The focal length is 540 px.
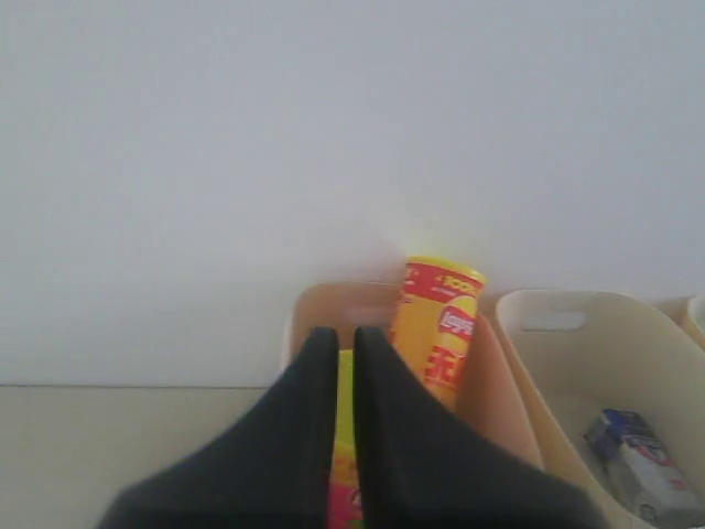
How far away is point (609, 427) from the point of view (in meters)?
0.54

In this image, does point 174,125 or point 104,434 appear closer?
point 174,125

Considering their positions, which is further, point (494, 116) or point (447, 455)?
point (494, 116)

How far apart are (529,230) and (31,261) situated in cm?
44.1

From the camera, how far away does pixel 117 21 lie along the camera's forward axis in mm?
360

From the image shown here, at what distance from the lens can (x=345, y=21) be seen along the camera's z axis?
0.36 metres

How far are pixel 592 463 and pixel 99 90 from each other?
21.70 inches

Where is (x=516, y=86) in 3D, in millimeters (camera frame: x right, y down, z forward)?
(121, -112, 398)

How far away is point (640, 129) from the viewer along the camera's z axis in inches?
16.86

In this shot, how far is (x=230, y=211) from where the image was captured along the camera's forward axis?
1.487ft

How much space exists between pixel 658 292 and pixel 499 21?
0.34 metres

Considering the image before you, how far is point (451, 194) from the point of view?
45.4 cm

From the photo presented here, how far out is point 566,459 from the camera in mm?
379

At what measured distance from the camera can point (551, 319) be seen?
551mm

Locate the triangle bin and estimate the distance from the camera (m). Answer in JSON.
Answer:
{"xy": [496, 397], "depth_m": 0.447}

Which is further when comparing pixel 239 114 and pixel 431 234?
pixel 431 234

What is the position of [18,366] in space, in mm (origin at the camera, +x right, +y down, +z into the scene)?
(-332, 126, 548)

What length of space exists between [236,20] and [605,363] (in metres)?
0.49
